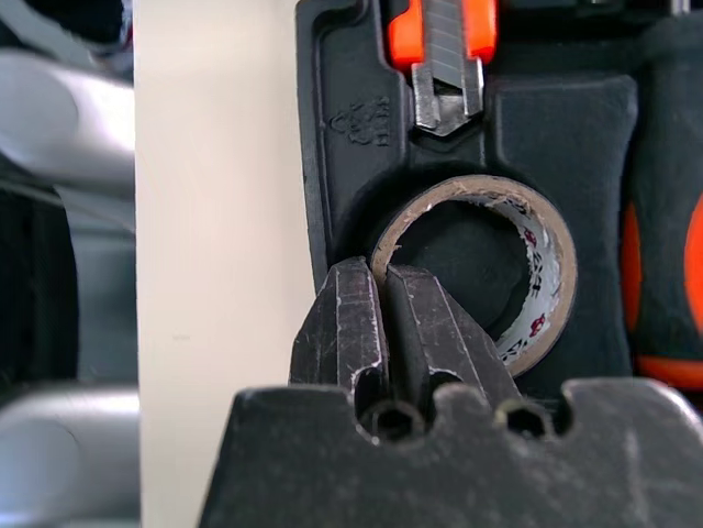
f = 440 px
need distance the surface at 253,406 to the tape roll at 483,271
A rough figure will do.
76 millimetres
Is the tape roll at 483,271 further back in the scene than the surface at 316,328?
yep
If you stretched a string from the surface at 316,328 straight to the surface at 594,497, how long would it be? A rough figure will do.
43 millimetres
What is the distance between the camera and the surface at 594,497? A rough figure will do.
41 millimetres
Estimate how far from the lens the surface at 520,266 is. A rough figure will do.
107 millimetres
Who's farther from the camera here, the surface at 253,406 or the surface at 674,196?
the surface at 674,196
